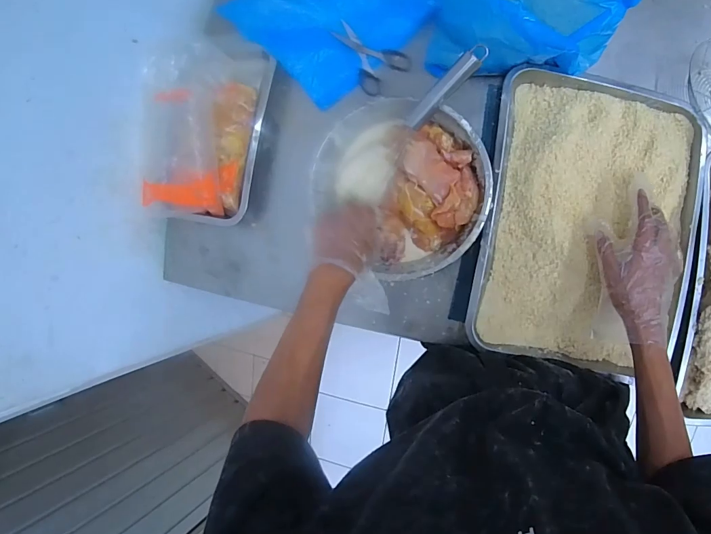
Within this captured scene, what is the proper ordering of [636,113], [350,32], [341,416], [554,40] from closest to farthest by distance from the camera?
[554,40]
[636,113]
[350,32]
[341,416]

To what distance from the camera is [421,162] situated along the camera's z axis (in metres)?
0.51

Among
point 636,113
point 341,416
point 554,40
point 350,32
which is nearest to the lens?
point 554,40

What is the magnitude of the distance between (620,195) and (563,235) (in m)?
0.10

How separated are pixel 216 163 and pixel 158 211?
0.14 metres

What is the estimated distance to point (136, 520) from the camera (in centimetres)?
87.0

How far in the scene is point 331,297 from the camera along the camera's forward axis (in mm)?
443

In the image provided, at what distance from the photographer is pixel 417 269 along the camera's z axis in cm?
51.6

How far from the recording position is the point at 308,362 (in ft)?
1.34

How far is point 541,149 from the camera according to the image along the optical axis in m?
0.49

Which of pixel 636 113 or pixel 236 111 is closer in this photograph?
pixel 636 113

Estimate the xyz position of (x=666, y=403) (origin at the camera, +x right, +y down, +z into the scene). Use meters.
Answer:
(0.323, 0.139, 0.327)

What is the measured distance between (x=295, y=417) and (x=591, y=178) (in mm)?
463

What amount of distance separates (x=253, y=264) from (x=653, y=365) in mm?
595

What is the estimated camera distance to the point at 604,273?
42.1 cm

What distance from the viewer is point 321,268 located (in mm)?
454

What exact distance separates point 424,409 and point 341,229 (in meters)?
0.23

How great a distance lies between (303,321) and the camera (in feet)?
1.40

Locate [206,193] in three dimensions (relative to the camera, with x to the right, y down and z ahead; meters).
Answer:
(-0.243, -0.122, 0.641)

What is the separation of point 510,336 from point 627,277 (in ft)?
0.61

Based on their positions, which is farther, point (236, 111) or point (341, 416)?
point (341, 416)

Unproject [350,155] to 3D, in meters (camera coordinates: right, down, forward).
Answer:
(-0.009, -0.152, 0.556)

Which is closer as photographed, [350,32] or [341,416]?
[350,32]
